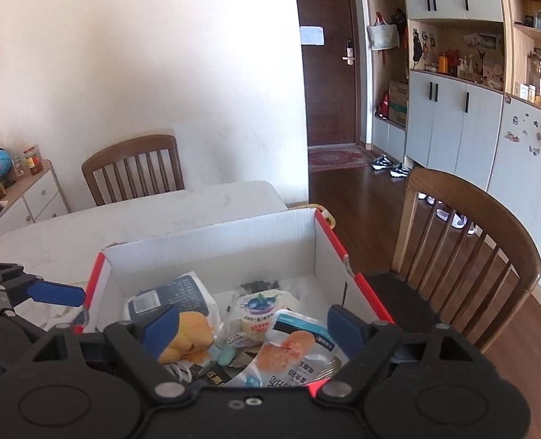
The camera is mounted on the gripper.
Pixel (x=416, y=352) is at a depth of 7.4 centimeters.
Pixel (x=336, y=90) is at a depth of 276.7 centimeters.
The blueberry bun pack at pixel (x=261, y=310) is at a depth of 27.7 centimeters.
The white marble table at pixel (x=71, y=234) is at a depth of 55.7 centimeters.
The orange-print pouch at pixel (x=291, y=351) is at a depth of 23.0 centimeters.
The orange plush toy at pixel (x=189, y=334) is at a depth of 24.7 centimeters.
